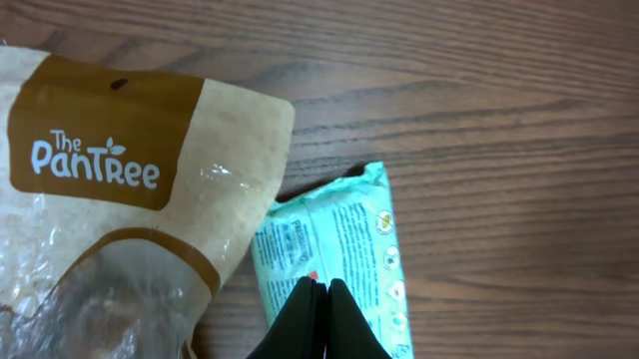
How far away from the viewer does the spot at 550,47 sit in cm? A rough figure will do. About 21 centimeters from the camera.
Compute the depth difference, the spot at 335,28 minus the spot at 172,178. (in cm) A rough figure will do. About 5 centimeters.
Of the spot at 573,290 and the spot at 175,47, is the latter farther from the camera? No.
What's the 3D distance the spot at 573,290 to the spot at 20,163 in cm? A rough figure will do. 33 centimeters
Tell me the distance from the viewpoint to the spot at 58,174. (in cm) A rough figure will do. Around 13 centimeters.
